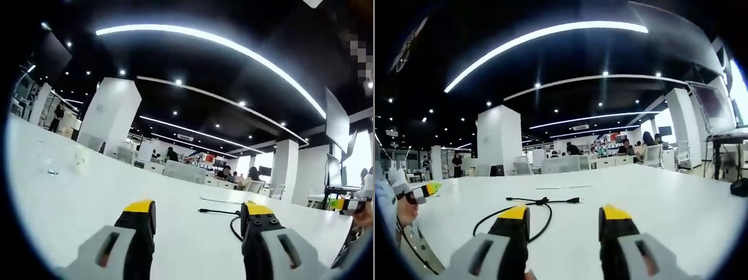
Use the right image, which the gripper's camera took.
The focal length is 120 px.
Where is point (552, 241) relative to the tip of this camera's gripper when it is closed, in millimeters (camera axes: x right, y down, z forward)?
(-32, 115, 51)

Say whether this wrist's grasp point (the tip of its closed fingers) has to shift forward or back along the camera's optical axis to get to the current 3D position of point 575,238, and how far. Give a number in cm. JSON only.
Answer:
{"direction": "forward", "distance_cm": 5.2}

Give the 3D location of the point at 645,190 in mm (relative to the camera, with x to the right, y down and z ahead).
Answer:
(281, 144, 334)

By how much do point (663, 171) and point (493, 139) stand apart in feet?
11.330

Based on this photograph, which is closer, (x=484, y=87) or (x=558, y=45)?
(x=558, y=45)

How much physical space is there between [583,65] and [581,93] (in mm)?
1313

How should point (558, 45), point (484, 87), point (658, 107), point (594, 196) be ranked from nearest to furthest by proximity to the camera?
point (594, 196), point (558, 45), point (484, 87), point (658, 107)

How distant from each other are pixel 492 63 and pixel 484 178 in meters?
2.325

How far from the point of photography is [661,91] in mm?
3134

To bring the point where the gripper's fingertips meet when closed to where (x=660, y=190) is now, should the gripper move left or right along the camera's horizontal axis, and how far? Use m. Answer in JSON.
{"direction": "right", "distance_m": 0.305}

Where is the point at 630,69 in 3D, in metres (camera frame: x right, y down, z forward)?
(1.795, -2.109, 2.388)

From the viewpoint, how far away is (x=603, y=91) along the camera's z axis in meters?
3.609

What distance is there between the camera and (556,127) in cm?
561.7

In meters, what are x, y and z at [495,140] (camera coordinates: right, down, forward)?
(-1.815, -0.232, 2.902)

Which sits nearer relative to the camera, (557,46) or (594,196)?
(594,196)

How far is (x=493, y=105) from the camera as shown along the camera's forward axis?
3214 mm

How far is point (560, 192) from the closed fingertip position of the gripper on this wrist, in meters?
0.411

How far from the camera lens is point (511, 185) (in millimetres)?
775

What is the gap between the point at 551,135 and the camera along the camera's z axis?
567.5cm

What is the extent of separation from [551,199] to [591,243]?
29.6 cm

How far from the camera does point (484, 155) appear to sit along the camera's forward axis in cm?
293.6

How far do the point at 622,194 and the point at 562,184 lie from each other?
386 millimetres

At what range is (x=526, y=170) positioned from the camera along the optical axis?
8.958 ft

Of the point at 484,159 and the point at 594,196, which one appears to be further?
the point at 484,159

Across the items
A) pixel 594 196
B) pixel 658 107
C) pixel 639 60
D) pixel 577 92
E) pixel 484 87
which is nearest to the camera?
pixel 594 196

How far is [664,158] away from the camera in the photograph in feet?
6.888

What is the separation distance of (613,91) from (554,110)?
2.420m
